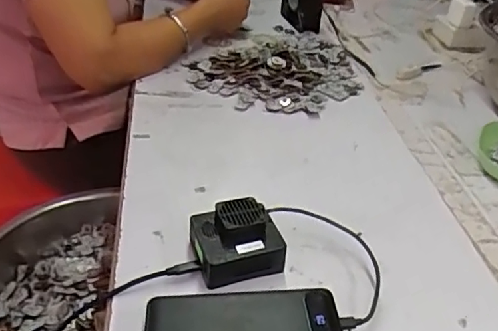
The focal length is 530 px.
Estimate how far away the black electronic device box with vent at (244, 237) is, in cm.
51.4
